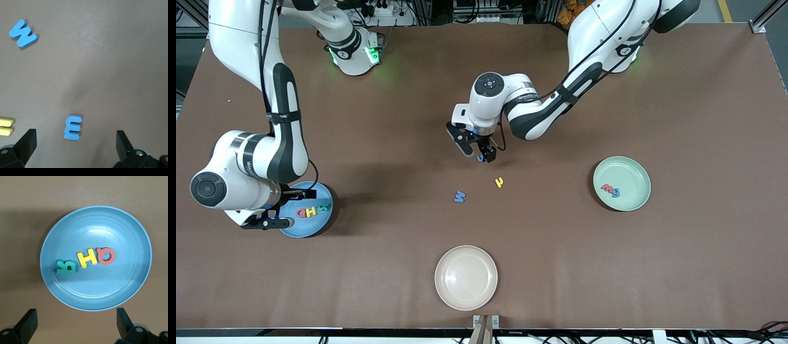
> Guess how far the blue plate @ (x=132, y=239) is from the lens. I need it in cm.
24.4
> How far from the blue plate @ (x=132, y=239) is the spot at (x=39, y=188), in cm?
17.9
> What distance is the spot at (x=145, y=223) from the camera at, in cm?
24.5
